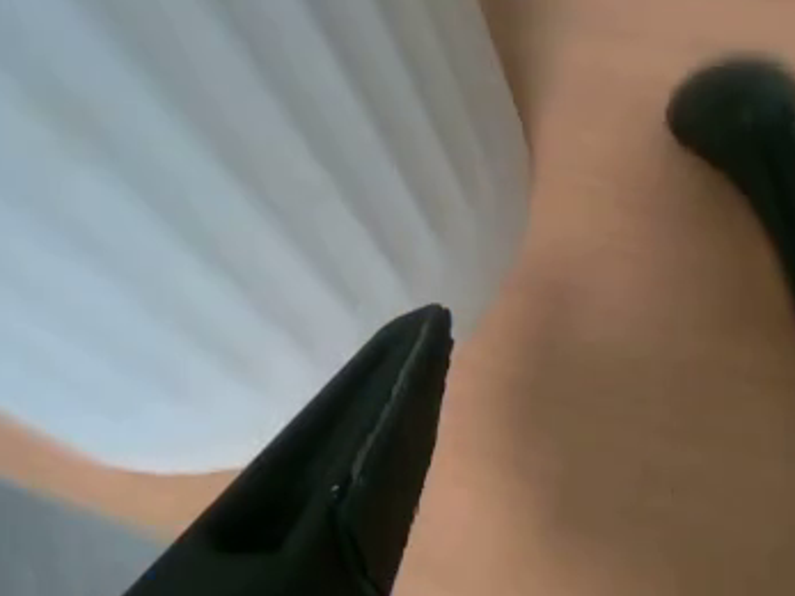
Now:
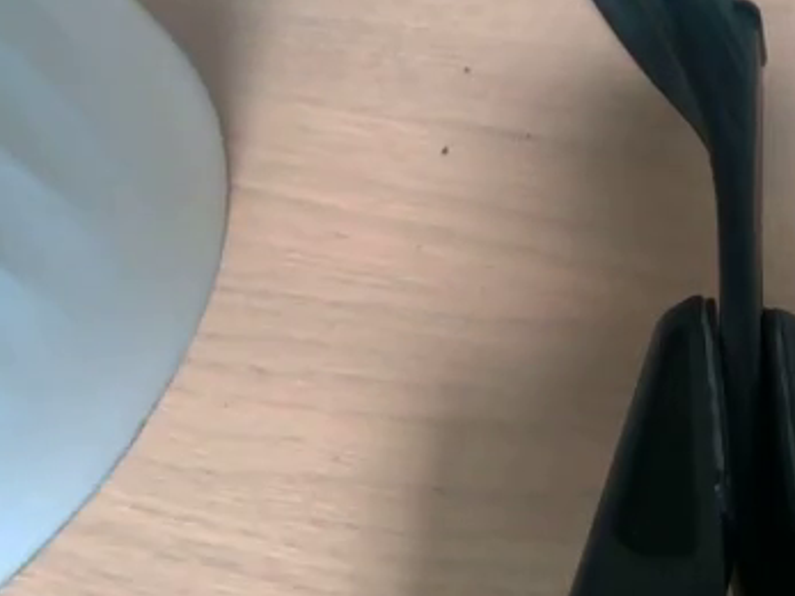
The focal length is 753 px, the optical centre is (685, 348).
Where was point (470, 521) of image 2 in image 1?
[680, 387]
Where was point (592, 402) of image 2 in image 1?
[757, 325]
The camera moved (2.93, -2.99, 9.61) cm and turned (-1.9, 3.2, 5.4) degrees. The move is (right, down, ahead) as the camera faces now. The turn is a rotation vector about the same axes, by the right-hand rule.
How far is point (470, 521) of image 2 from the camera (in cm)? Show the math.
Match in image 1: (680, 387)
Lens distortion: small
Without the rotation = (680, 387) rotated by (1.9, -3.2, -5.4) degrees = (640, 364)
Disparity in x = 640 - 470 = 170 px
Pixels from centre = 640 - 685 = -45 px
Depth = (focal length × move right - pixels from centre × move ahead) / disparity = (753 × 2.93 - (-45) × 9.61) / 170 = (2206.29 - (-432.45)) / 170 = 2638.74 / 170 = 15.5 cm
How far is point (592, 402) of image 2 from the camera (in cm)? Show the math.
Match in image 1: (757, 325)
Lens distortion: small
Without the rotation = (757, 325) rotated by (1.9, -3.2, -5.4) degrees = (711, 295)
Disparity in x = 711 - 592 = 119 px
Pixels from centre = 711 - 685 = 26 px
Depth = (focal length × move right - pixels from centre × move ahead) / disparity = (753 × 2.93 - 26 × 9.61) / 119 = (2206.29 - 249.86) / 119 = 1956.43 / 119 = 16.4 cm
